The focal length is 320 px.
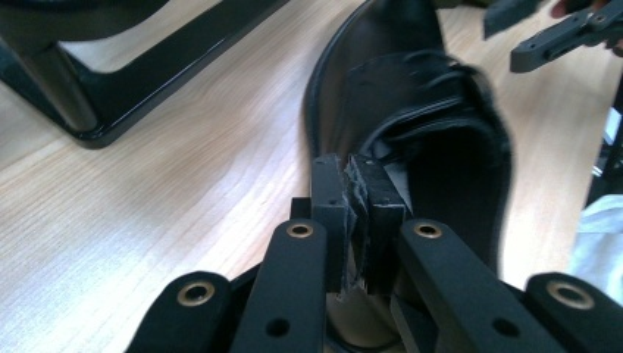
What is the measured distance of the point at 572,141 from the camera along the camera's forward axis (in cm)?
32.0

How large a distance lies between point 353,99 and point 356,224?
0.341ft

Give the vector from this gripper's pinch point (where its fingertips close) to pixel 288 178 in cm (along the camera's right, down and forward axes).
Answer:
(-2.6, 0.0, 10.9)

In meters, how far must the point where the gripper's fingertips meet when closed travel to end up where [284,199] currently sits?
0.107

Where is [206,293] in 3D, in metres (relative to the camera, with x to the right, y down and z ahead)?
(-0.020, 0.022, 0.059)

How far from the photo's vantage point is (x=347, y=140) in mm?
162

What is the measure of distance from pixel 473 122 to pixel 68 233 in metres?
0.216

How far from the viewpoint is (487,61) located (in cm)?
32.8

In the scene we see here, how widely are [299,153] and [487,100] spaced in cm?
12.4

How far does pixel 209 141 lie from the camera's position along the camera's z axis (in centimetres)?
21.4

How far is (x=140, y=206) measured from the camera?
18.8cm

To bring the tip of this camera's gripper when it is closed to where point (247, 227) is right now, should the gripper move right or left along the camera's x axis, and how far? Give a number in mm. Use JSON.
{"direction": "left", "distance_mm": 50}

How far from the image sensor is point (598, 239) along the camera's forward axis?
0.278 meters

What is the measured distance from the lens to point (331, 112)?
198mm

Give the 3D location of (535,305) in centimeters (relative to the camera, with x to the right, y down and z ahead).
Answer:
(4.0, 2.3, 5.6)

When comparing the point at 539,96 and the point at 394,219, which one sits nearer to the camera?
the point at 394,219

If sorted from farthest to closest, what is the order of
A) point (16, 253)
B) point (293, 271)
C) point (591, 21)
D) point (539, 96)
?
point (539, 96) > point (591, 21) > point (16, 253) > point (293, 271)

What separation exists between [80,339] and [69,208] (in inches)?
2.73

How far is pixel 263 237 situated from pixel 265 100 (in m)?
0.102

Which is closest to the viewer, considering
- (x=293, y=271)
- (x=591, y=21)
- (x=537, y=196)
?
(x=293, y=271)

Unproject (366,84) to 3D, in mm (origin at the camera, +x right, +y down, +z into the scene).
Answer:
(30, -51, 176)

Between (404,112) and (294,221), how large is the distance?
84 mm

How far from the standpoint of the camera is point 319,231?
2.89 inches

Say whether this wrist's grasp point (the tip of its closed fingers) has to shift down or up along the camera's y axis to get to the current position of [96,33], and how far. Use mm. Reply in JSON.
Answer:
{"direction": "up", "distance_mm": 57}

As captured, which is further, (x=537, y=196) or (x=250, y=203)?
(x=537, y=196)

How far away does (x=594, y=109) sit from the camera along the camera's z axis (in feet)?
1.149
